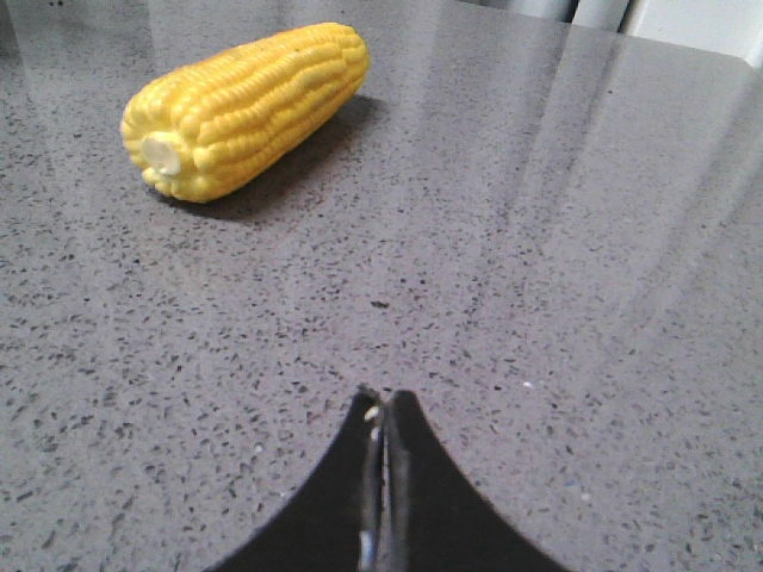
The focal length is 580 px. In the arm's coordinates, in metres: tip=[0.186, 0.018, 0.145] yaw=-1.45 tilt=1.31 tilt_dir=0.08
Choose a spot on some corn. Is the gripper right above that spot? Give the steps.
Corn: pixel (246, 107)
Spot straight below the gripper: (368, 536)
Error right in the image ≈ -0.052 m
Error up in the image ≈ 0.143 m
Image right, in the arm's axes = (cos(yaw), sin(yaw)) = (cos(-1.45), sin(-1.45)) = (0.121, -0.993)
Image up, in the arm's axes = (-sin(yaw), cos(yaw)) = (0.993, 0.121)
Move = error right · image right + error up · image up = -0.052 · (0.121, -0.993) + 0.143 · (0.993, 0.121) = (0.136, 0.069) m
New position = tip + move = (0.186, 0.018) + (0.136, 0.069) = (0.322, 0.087) m
Distance to move = √(0.136² + 0.069²) = 0.153 m
Lined up (within 0.02 m)? 0.153 ≥ 0.02, so no
